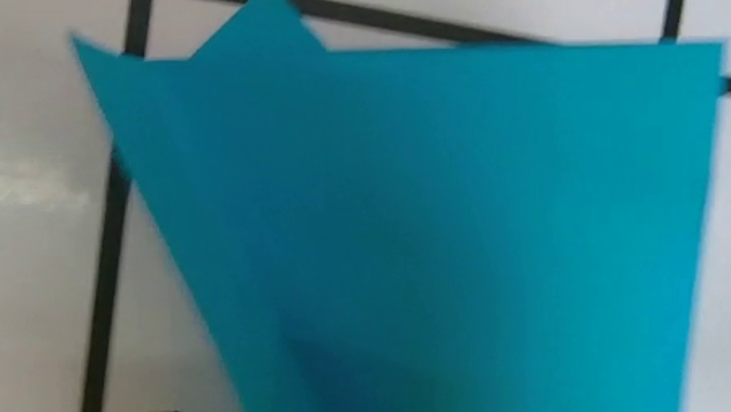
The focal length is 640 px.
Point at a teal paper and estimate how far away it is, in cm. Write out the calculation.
Position in the image: (448, 236)
Opposite edges: (209, 324), (709, 147)
Size in the image = √((709 - 209)² + (324 - 147)²) = 530 px
Physical size ≈ 10.3 cm
Depth = focal length · physical size / size in the image = 640 · 10.3 / 530 = 12.4 cm
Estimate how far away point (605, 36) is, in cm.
12.1
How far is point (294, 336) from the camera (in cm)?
11.3
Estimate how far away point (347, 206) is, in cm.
11.2
